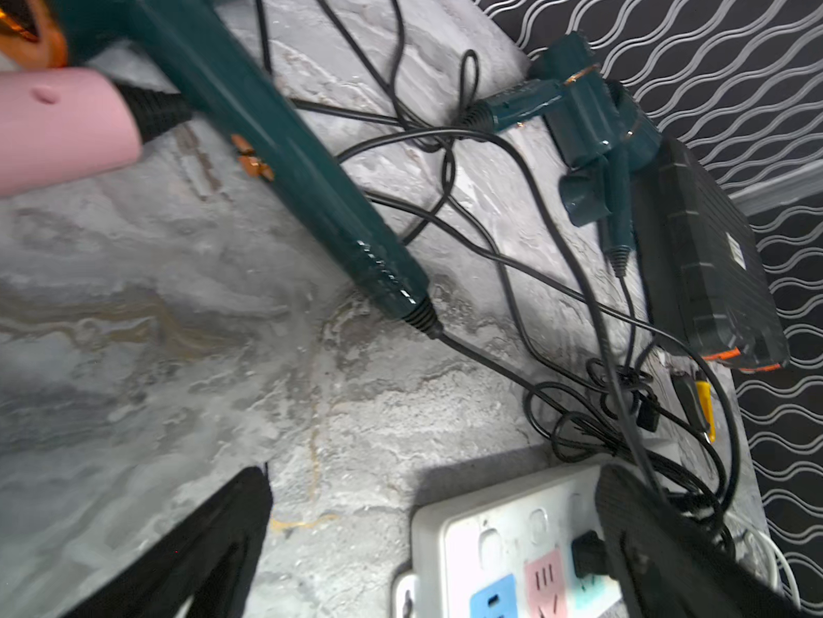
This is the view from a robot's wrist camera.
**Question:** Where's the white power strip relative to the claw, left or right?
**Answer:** Right

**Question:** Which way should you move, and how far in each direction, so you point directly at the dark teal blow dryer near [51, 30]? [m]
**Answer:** Left 0.128 m; up 0.108 m

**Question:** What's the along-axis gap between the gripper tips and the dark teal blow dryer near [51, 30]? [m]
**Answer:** About 0.077 m

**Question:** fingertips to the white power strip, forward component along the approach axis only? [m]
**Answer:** About 0.038 m

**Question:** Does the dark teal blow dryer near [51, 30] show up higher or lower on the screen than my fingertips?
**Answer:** Higher

